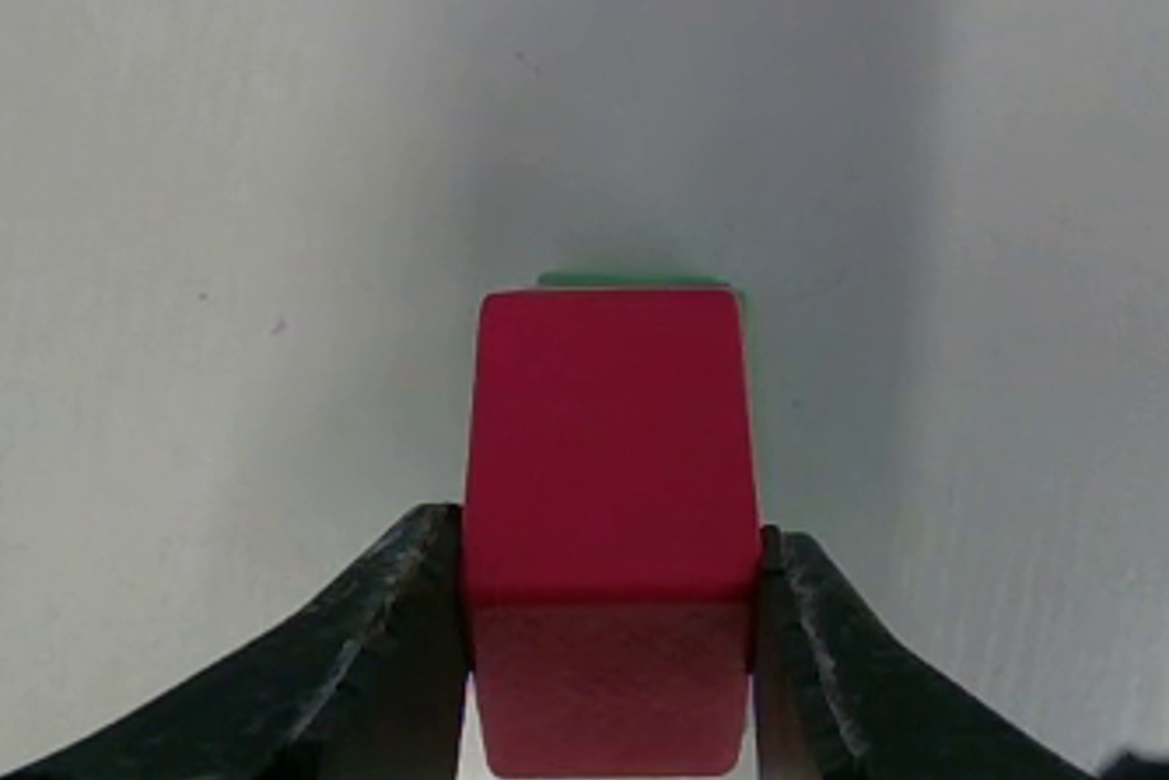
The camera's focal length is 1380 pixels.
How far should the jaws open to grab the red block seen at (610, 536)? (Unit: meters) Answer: 0.030 m wide.
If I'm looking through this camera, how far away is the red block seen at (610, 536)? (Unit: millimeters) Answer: Somewhere near 139 mm.
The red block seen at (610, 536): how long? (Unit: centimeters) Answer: I'd guess 5.8 cm.
